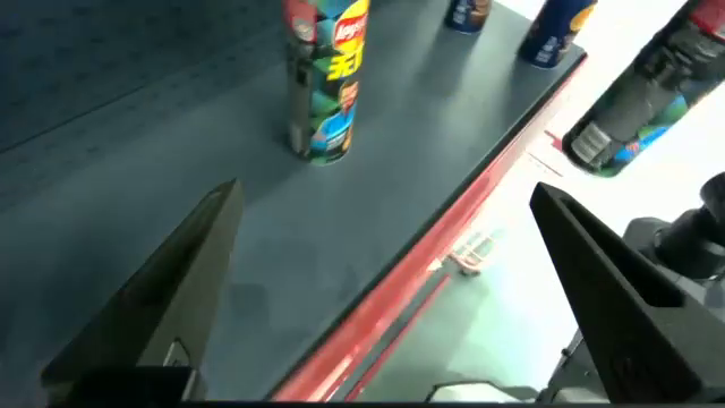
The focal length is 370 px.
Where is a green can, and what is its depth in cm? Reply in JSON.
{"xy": [325, 84], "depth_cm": 30.7}
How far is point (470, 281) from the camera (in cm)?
140.5
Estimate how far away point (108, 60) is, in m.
0.33
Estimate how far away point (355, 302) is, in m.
0.32
